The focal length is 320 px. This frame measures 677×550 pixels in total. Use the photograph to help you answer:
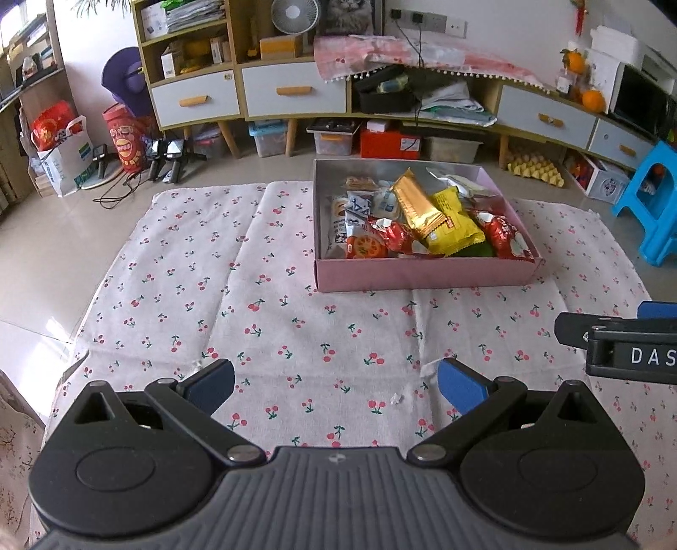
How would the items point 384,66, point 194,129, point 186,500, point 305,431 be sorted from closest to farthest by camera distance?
point 186,500
point 305,431
point 384,66
point 194,129

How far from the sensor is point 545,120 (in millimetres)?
865

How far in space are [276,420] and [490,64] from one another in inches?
47.31

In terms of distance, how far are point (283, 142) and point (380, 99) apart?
0.420 m

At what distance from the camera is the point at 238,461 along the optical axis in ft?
0.184

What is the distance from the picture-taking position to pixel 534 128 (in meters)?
0.908

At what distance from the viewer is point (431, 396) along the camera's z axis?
243 millimetres

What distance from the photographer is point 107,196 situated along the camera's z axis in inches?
42.83

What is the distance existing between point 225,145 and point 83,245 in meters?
0.707

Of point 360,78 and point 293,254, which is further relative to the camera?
point 360,78

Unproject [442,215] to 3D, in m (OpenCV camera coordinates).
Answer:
(0.109, -0.073, 0.302)

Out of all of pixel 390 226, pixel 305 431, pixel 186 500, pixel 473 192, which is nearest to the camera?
pixel 186 500

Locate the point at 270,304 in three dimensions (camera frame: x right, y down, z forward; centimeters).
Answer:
(-6.5, 1.7, 30.7)

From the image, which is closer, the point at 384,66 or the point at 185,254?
the point at 185,254

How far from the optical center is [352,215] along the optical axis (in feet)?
1.062

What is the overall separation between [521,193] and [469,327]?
3.265 feet

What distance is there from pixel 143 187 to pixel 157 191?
12.7 centimetres

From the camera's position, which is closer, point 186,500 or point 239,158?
point 186,500

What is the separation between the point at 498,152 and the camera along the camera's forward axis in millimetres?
1129

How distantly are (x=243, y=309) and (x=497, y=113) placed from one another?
1106mm

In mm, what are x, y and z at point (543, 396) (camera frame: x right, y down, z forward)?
(66, 35, 80)

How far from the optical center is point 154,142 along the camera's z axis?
1063 millimetres

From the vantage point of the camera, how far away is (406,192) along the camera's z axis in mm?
341
